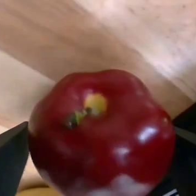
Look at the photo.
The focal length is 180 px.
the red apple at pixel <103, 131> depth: 7.1 cm.
